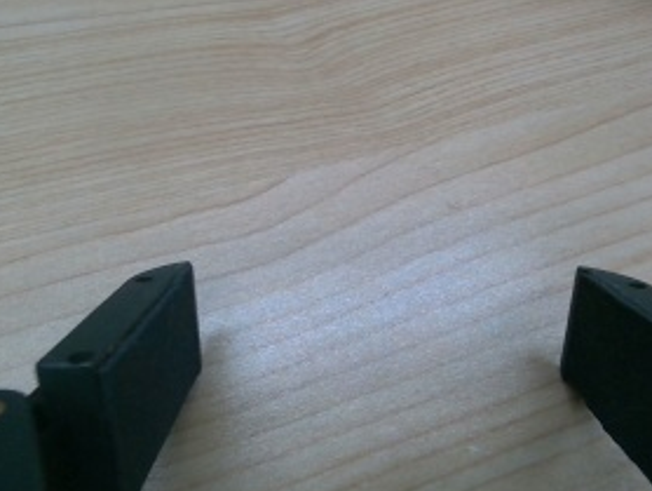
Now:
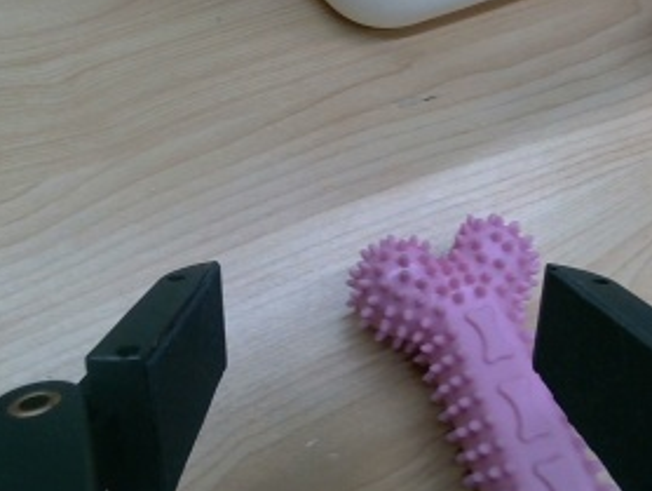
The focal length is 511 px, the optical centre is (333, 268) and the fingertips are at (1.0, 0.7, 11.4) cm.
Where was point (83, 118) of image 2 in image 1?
[336, 93]
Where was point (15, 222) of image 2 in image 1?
[254, 233]
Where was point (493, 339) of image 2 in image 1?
out of view
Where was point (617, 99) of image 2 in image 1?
out of view
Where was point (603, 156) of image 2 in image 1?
out of view
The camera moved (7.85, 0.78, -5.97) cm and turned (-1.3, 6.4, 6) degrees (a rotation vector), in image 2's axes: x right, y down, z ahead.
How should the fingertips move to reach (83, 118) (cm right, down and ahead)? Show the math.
Match in image 1: (336, 93)
Lens distortion: small
Without the rotation = (336, 93) rotated by (1.3, -6.4, -6) degrees = (259, 82)
Shift in x = 259 - 83 = 176 px
Pixels from centre = 259 - 333 = -74 px
Depth = (focal length * move right - pixels from centre * move ahead) / shift = (511 * 7.85 - (-74) * (-5.97)) / 176 = (4011.35 - 441.78) / 176 = 3569.57 / 176 = 20.3 cm
Right of the camera = (x - centre x) * depth / focal length = (83 - 333) * 20.3 / 511 = -9.9 cm
Down from the camera = (y - centre y) * depth / focal length = (118 - 268) * 20.3 / 511 = -6.0 cm
Offset = (right, down, depth) - fingertips = (-9.9, -6.0, 20.3) - (1.0, 0.7, 11.4) = (-10.9, -6.7, 8.9) cm
Between the fingers? no
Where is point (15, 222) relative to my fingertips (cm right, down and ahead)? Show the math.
Match in image 1: (254, 233)
Lens distortion: small
Without the rotation = (254, 233) rotated by (1.3, -6.4, -6) degrees = (190, 232)
Shift in x = 190 - 15 = 175 px
Pixels from centre = 190 - 333 = -143 px
Depth = (focal length * move right - pixels from centre * move ahead) / shift = (511 * 7.85 - (-143) * (-5.97)) / 175 = (4011.35 - 853.71) / 175 = 3157.64 / 175 = 18.0 cm
Right of the camera ≈ -11.3 cm
Down from the camera ≈ -1.7 cm
Offset = (right, down, depth) - fingertips = (-11.3, -1.7, 18.0) - (1.0, 0.7, 11.4) = (-12.3, -2.4, 6.6) cm
Between the fingers? no
